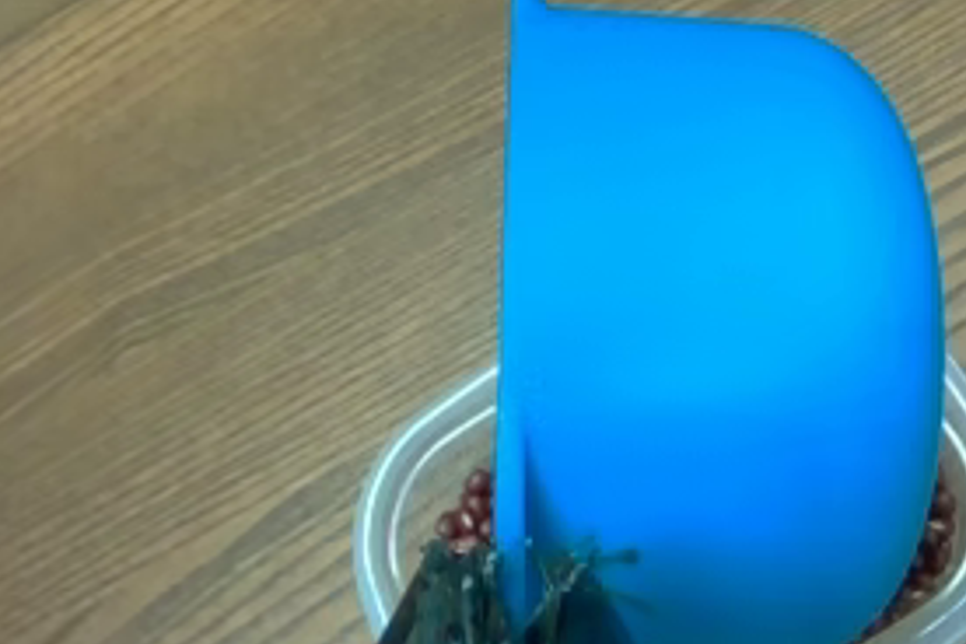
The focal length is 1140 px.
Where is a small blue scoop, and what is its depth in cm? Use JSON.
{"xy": [722, 288], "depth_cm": 9.9}
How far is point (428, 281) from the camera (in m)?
0.405
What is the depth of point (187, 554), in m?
0.382
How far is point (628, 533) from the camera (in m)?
0.097
